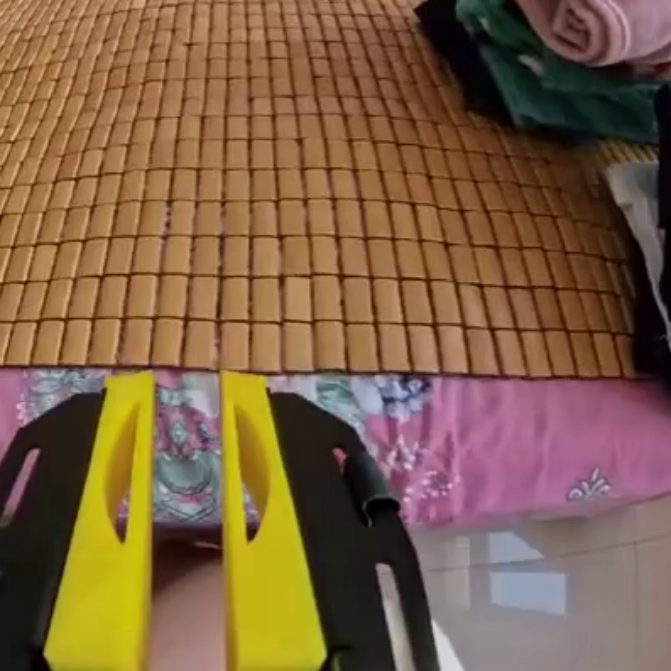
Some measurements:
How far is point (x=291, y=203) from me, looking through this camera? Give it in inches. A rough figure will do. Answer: 16 in
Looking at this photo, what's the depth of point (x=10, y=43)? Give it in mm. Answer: 506 mm
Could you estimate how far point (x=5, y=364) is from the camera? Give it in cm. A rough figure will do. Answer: 30 cm
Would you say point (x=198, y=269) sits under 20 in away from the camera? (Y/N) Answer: Y
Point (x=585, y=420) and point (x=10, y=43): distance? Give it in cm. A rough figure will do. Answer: 82 cm
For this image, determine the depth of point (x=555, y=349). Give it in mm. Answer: 383 mm
